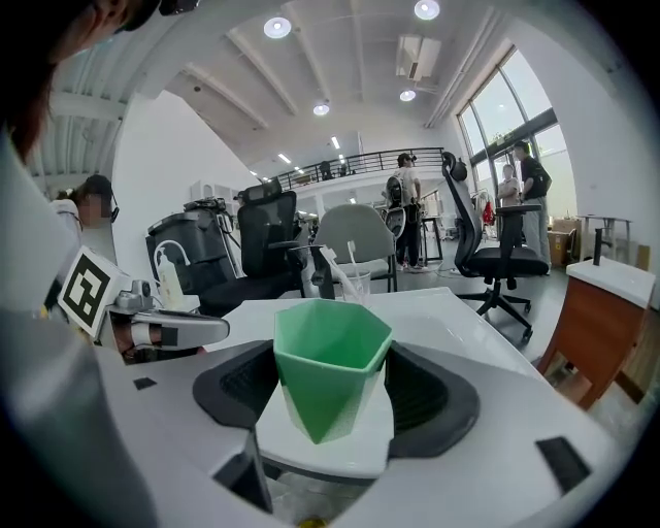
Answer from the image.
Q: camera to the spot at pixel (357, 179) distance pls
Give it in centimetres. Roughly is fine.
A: around 500 centimeters
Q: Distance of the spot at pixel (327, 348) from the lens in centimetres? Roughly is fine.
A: around 12 centimeters
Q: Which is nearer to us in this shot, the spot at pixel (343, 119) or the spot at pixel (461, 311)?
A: the spot at pixel (461, 311)
